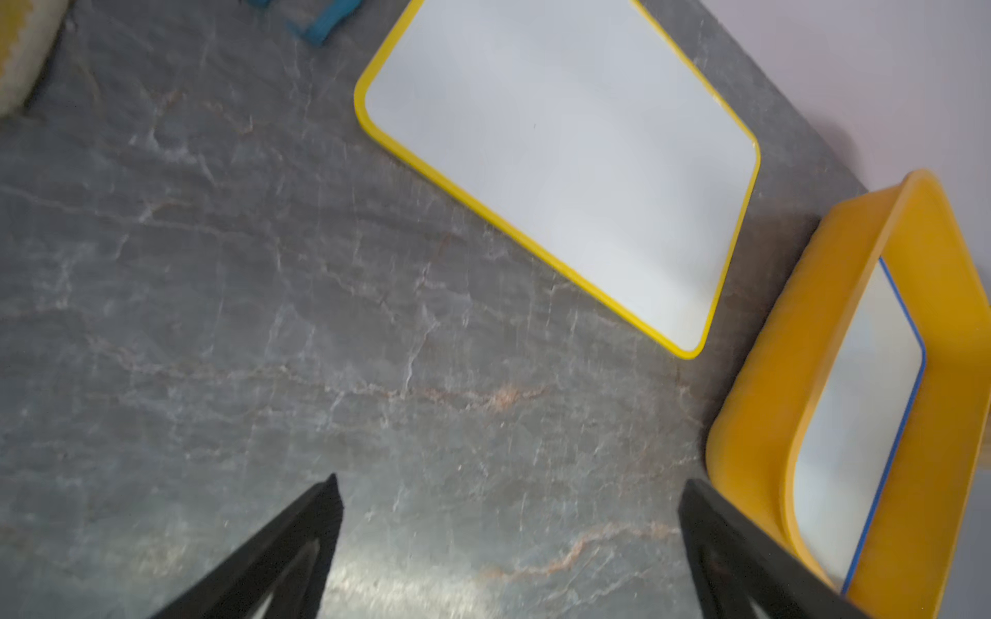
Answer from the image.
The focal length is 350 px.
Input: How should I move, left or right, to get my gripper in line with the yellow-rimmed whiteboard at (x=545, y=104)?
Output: right
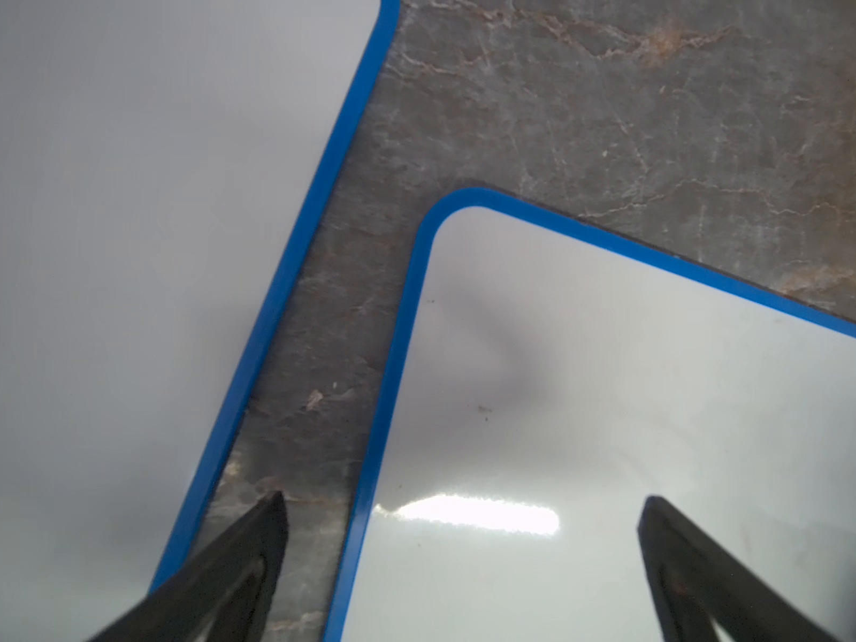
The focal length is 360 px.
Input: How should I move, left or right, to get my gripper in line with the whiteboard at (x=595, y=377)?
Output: right
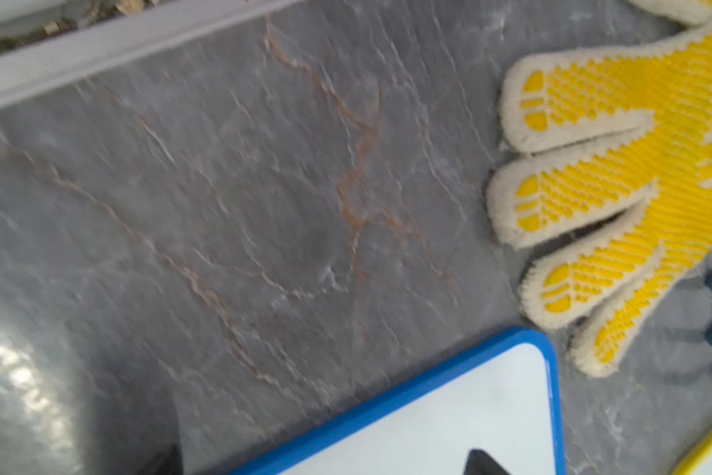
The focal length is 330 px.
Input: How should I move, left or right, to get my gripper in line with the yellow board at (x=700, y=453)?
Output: right
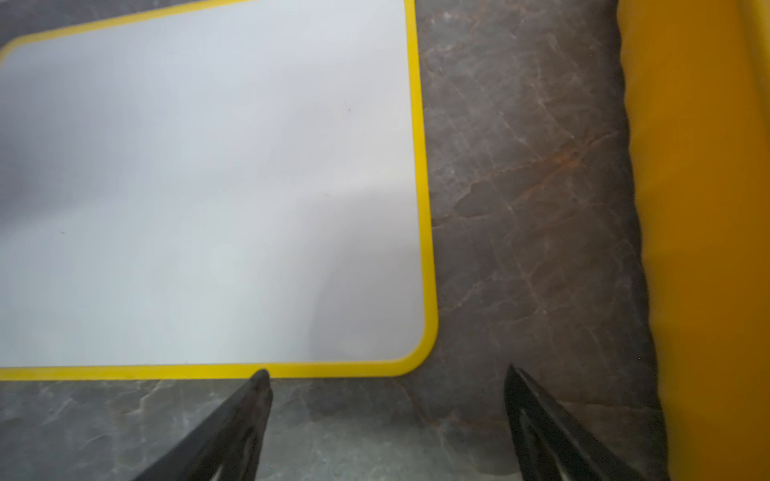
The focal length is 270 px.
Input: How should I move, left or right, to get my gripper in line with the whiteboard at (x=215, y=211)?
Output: left
